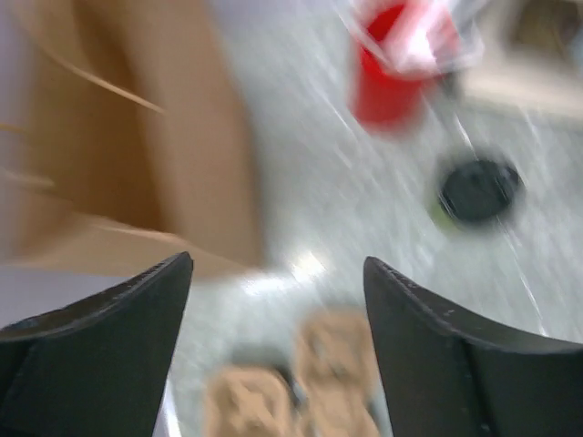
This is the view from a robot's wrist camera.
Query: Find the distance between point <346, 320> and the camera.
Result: 18.5 in
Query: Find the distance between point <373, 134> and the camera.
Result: 20.7 in
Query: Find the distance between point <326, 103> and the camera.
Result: 21.3 in
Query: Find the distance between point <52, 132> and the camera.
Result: 10.2 in
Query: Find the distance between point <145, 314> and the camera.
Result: 4.1 in
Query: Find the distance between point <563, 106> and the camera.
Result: 19.2 in
